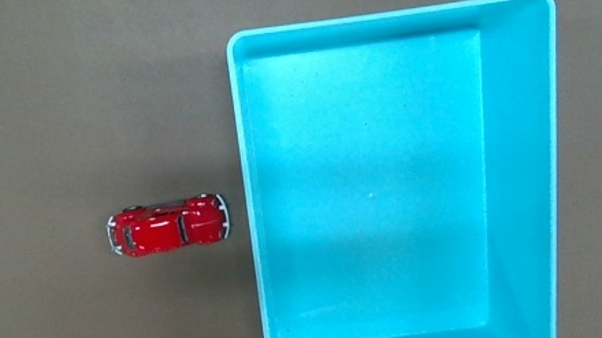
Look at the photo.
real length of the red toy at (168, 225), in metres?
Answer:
0.115 metres
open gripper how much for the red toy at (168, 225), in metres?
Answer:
0.044 metres
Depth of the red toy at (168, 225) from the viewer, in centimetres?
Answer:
47.6 centimetres
